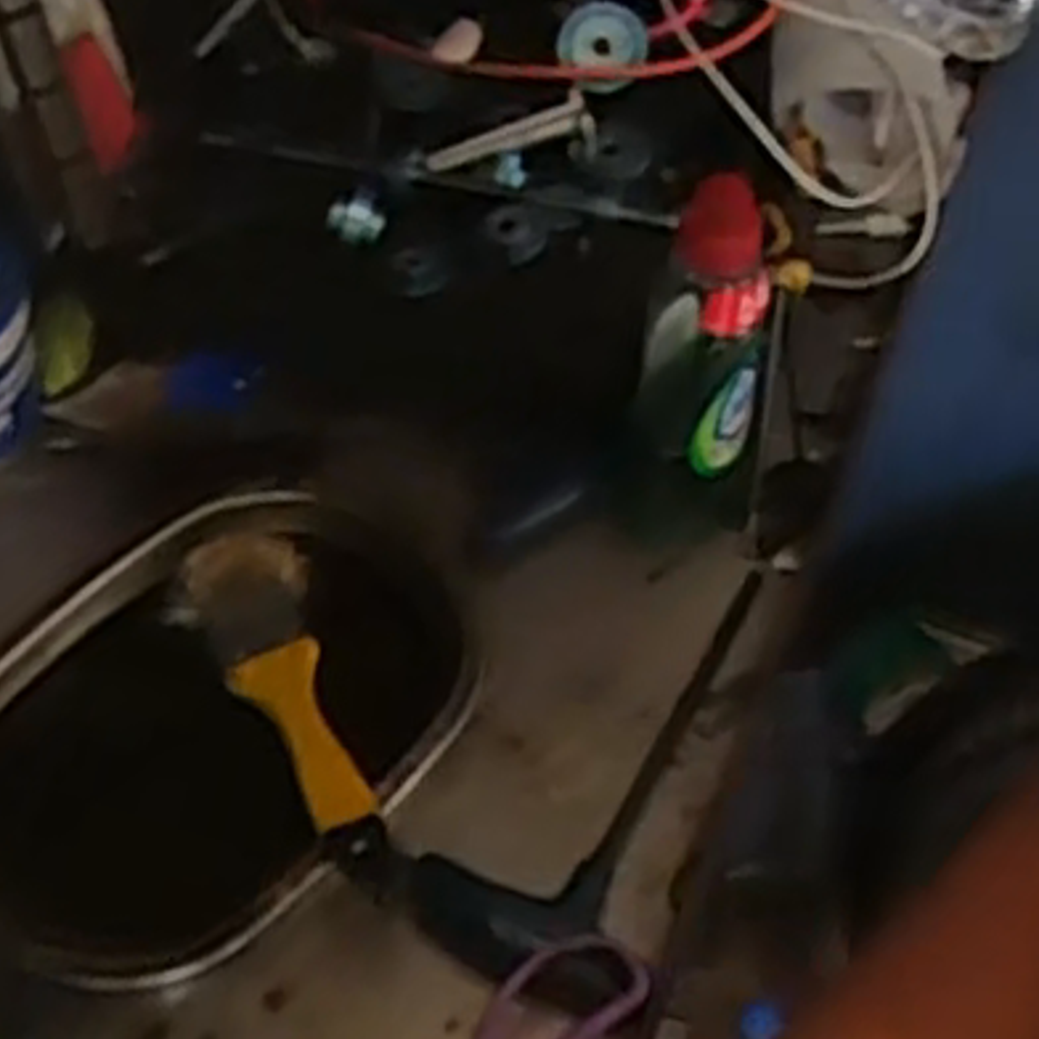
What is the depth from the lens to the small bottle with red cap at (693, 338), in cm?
68.6
